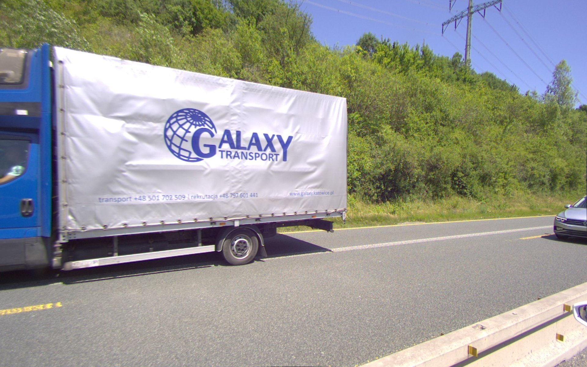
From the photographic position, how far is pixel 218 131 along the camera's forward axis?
5.10m

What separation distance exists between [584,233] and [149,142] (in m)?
13.4

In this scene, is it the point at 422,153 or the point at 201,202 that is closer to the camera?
the point at 201,202

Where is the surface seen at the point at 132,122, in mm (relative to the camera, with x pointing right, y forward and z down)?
(-2430, 4488, -912)

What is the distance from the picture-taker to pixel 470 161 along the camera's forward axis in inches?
864

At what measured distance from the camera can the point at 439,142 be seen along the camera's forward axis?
21404 millimetres

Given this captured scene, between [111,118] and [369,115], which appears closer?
[111,118]

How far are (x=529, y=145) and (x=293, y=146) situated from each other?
3133 cm

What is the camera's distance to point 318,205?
6.20 m

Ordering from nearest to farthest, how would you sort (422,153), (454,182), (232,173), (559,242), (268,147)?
(232,173) < (268,147) < (559,242) < (422,153) < (454,182)

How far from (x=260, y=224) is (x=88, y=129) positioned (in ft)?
10.1

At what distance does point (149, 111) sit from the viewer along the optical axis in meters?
4.53

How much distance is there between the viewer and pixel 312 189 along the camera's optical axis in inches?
239

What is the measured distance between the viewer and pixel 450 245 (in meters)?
7.69

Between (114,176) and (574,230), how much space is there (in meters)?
13.3

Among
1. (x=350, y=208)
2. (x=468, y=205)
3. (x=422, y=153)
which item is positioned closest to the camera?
(x=350, y=208)

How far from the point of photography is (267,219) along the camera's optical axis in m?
5.62

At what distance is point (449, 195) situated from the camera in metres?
20.0

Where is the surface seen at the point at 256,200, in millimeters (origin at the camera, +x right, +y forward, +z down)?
(-708, 5470, 256)

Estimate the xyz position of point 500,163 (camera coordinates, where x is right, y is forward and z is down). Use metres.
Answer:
(15.79, 23.18, -1.66)

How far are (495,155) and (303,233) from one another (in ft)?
83.2

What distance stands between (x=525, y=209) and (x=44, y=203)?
2373 centimetres

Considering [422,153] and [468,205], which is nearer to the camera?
[422,153]
